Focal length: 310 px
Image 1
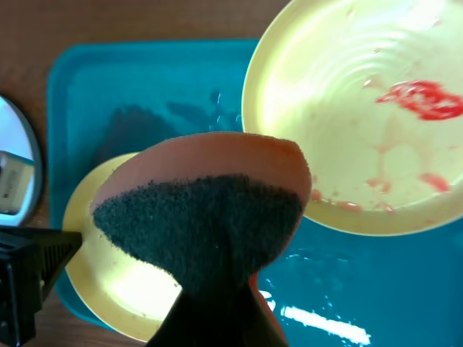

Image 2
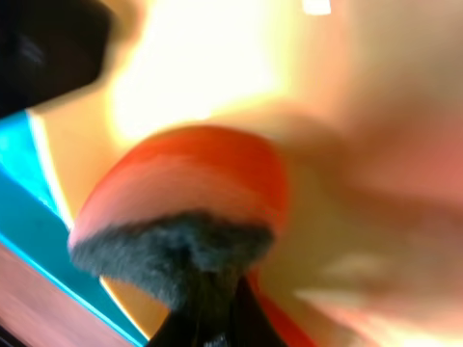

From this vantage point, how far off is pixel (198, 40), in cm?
The depth is 6.3cm.
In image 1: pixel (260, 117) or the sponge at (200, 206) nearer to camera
The sponge at (200, 206) is the nearer one.
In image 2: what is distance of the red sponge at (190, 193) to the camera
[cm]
Somewhere near 6.7cm.
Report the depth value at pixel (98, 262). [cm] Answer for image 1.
32.5cm from the camera.
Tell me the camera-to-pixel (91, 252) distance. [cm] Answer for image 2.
Looks like 7.8cm.
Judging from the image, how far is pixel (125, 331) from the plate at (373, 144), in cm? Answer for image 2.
I get 11.5cm.
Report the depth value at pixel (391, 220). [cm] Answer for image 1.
Estimated at 23.9cm.
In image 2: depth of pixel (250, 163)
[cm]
Roughly 7.1cm from the viewpoint.
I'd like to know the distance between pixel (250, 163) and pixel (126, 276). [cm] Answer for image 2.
Approximately 4.0cm.
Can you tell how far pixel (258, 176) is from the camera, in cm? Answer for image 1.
Around 7.3cm.
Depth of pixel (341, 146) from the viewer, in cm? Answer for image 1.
Depth: 25.1cm.
